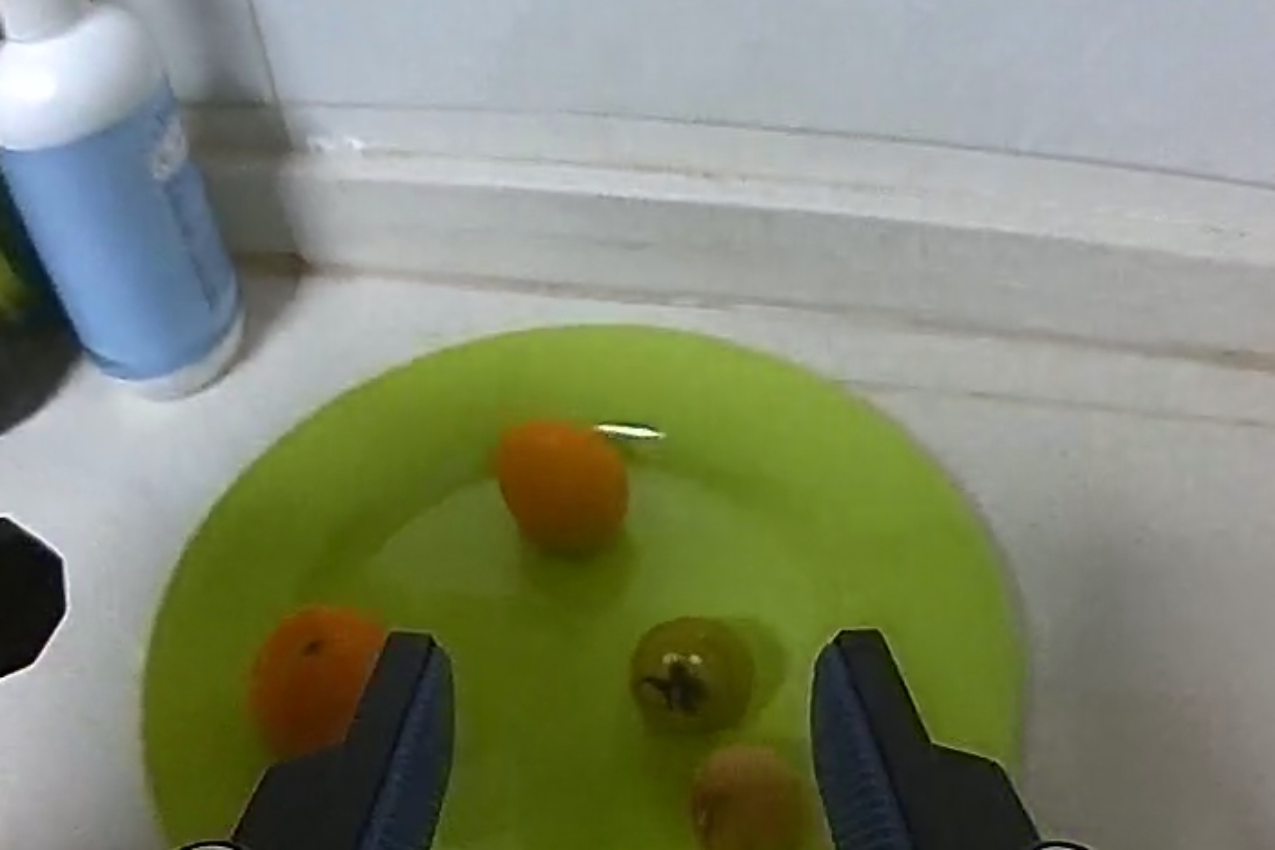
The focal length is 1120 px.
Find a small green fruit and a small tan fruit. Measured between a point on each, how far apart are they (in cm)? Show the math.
Small green fruit: at (691, 674), depth: about 24.8 cm
Small tan fruit: at (745, 805), depth: about 22.6 cm
Offset in the image plane: about 2.6 cm
Depth offset = 24.8 - 22.6 = 2.2 cm
Straight-line distance = sqrt(offset in the image plane^2 + depth offset^2) = sqrt(2.6^2 + 2.2^2) = 3.4 cm
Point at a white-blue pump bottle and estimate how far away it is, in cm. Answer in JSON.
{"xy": [100, 202], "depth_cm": 30.2}
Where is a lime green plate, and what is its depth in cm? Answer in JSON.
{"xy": [909, 529], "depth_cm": 28.8}
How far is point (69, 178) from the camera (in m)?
0.294
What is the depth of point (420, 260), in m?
0.397
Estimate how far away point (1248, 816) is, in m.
0.235
